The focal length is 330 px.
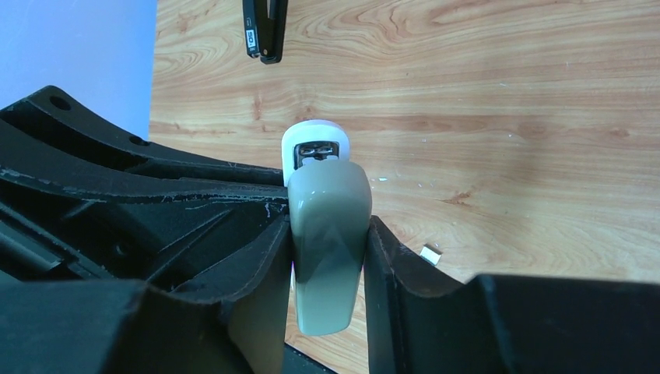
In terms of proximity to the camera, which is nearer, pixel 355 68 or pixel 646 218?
pixel 646 218

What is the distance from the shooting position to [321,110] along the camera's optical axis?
14.66 inches

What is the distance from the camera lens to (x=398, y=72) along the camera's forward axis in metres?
0.314

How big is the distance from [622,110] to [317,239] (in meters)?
0.227

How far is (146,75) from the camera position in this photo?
66.6cm

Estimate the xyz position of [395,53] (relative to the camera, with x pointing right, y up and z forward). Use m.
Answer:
(0.066, 0.125, 0.317)

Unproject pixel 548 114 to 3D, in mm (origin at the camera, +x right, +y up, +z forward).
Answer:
(161, 51, 240)

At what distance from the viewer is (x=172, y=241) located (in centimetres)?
14.2

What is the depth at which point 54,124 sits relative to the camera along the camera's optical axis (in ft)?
0.421

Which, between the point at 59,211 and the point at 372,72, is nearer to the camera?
the point at 59,211

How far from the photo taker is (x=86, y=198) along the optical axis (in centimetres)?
11.3

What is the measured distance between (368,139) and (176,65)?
1.394ft

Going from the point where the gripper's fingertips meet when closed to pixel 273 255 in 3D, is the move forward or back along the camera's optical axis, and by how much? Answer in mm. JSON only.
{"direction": "back", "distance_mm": 49}

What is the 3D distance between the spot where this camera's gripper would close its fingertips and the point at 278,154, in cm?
27.8

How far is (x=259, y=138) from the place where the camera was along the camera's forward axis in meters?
0.438

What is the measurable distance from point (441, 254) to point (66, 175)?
0.865 ft

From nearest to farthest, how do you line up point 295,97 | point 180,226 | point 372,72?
1. point 180,226
2. point 372,72
3. point 295,97

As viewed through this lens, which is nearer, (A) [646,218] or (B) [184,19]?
(A) [646,218]

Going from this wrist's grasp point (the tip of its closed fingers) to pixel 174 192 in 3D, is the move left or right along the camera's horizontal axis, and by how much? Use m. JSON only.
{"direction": "left", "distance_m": 0.053}

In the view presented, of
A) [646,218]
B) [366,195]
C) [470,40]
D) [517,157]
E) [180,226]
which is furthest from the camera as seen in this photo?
[470,40]

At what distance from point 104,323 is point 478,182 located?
10.96 inches

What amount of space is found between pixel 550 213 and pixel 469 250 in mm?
65

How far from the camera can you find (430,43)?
11.62 inches

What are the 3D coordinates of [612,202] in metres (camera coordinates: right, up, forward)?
(0.188, -0.012, 0.217)

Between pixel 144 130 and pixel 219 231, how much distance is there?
63.3 centimetres

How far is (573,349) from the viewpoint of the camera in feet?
0.097

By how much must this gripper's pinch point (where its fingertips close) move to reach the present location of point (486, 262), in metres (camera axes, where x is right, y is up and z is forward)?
(0.133, -0.044, 0.116)
